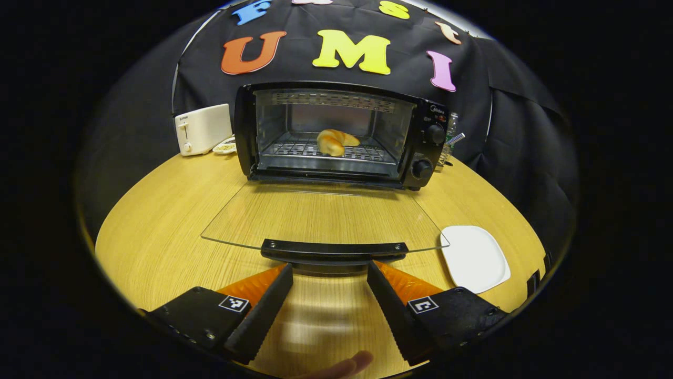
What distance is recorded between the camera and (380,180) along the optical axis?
0.270 metres

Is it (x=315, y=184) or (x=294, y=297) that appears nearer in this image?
(x=294, y=297)

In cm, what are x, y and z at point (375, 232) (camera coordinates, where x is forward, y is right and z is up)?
(19.9, 5.1, -5.5)

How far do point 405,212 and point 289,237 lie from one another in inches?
6.61

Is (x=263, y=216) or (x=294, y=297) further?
(x=263, y=216)

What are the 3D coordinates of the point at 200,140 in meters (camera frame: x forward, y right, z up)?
(0.328, -0.364, 0.162)

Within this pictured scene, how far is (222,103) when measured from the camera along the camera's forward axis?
486 mm

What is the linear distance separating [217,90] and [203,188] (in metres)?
0.579

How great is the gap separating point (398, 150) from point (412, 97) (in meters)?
0.105

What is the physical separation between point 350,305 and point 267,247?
0.308 ft

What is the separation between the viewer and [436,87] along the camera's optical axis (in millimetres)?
503

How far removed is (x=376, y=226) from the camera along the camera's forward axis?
0.207m

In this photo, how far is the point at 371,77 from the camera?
50.0 cm

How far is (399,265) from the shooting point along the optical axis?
156 millimetres

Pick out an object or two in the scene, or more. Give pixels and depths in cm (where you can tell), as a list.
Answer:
- bottle [451,134]
- round wooden table [157,226]
- white square plate [475,258]
- white toaster [202,129]: 31.7 cm
- black electric oven [328,175]: 26.3 cm
- small dish [225,148]: 37.2 cm

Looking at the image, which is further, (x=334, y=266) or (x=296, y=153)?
(x=296, y=153)

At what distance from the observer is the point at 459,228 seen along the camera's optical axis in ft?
0.650

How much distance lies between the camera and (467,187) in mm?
329
